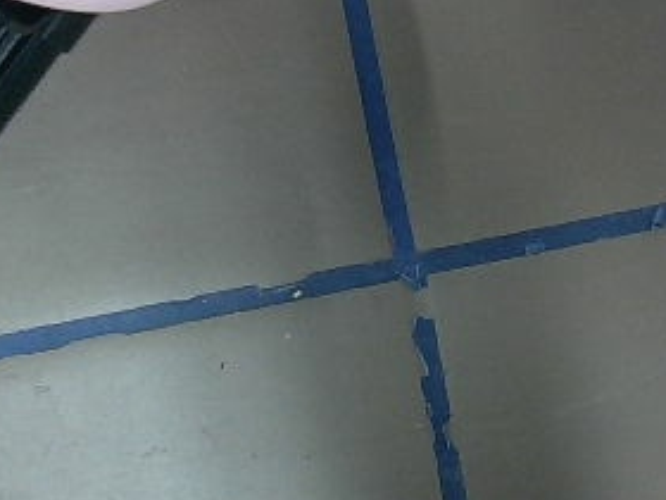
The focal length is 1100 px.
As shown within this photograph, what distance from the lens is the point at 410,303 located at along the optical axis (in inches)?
18.03

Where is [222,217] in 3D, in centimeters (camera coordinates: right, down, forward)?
(-4.5, -1.3, 45.2)

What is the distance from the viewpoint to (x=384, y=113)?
454 mm

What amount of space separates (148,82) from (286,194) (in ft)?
0.235

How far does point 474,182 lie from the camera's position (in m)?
0.457

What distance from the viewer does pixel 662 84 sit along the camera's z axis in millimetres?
460

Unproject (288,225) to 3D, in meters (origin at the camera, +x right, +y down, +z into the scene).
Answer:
(-0.018, -0.010, 0.453)

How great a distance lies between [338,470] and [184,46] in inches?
7.31

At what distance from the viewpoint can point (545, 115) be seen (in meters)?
0.458

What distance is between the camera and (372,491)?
461 mm

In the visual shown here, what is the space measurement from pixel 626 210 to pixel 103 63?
22.3 centimetres

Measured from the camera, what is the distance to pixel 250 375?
1.494 ft

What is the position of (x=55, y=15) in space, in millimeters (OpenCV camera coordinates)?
(-106, -90, 423)

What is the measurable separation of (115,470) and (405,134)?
0.601ft

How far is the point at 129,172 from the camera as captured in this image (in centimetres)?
44.8

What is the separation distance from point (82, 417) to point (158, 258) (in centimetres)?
7.3

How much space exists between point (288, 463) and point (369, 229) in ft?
0.337

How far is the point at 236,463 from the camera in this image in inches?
17.98
